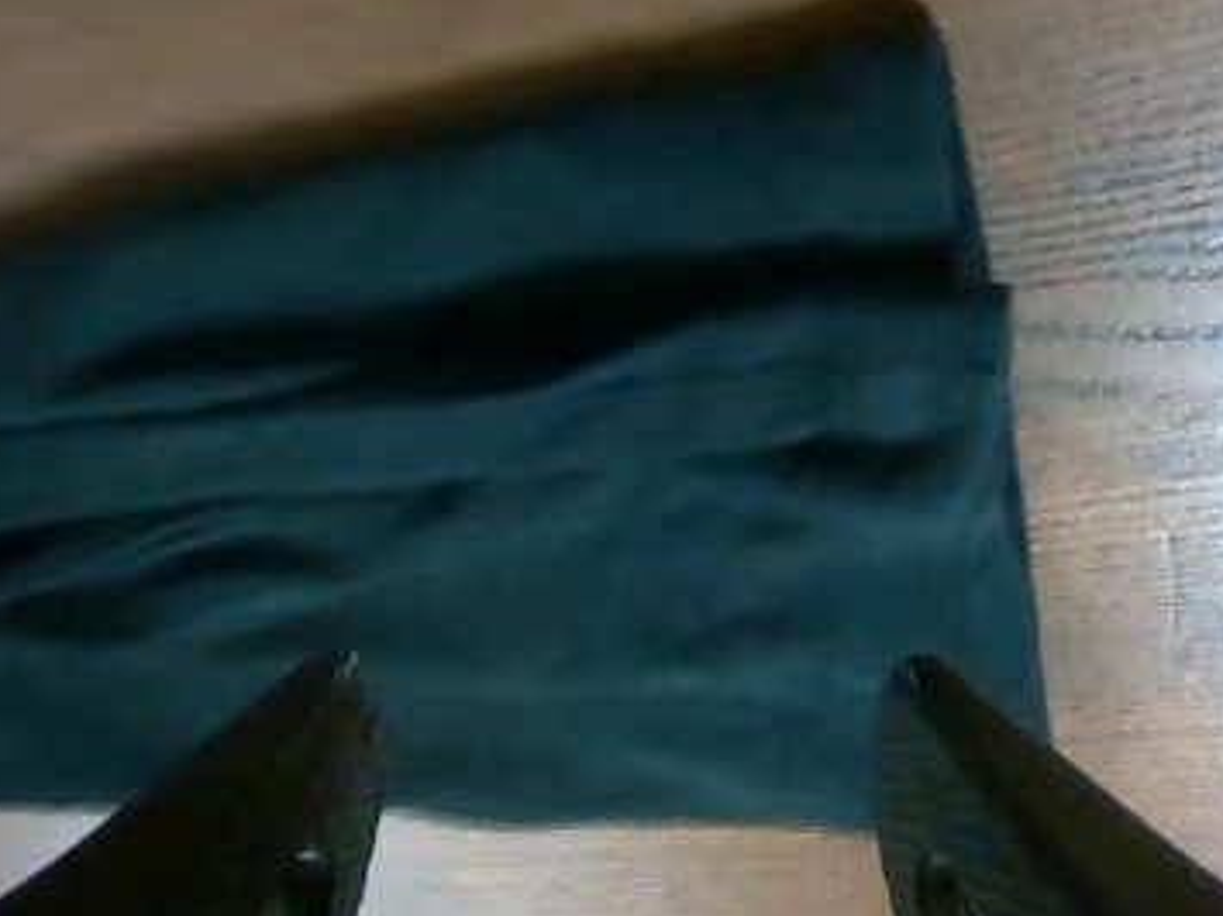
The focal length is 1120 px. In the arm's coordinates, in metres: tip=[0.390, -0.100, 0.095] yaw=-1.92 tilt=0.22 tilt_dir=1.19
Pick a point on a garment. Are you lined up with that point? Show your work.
Garment: pixel (508, 408)
Going straight down, the gripper lands at: (753, 295)
Offset right in the picture ≈ -0.040 m
Offset up in the picture ≈ -0.024 m
Picture right, in the arm's axes = (cos(yaw), sin(yaw)) = (cos(-1.92), sin(-1.92)) = (-0.342, -0.940)
Picture up, in the arm's axes = (-sin(yaw), cos(yaw)) = (0.940, -0.342)
Move = offset right · picture right + offset up · picture up = -0.040 · (-0.342, -0.940) + (-0.024) · (0.940, -0.342) = (-0.009, 0.046) m
Target = tip + move = (0.390, -0.100) + (-0.009, 0.046) = (0.381, -0.054) m
Distance to move = √((-0.009)² + 0.046²) = 0.047 m
Lined up (within 0.02 m)? 0.047 ≥ 0.02, so no
